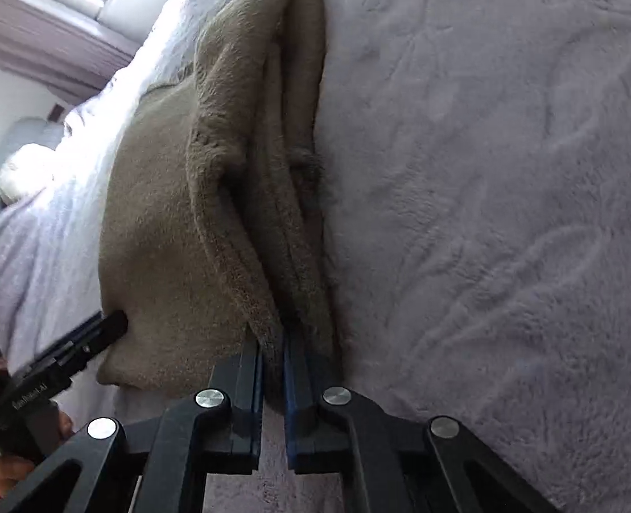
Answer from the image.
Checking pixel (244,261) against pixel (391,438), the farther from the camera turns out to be pixel (244,261).
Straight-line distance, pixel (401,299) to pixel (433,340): 0.017 m.
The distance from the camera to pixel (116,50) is 1.556 m.
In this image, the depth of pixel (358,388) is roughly 0.111 m.
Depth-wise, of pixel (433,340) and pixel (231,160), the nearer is pixel (433,340).
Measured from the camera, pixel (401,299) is 0.106 m away.
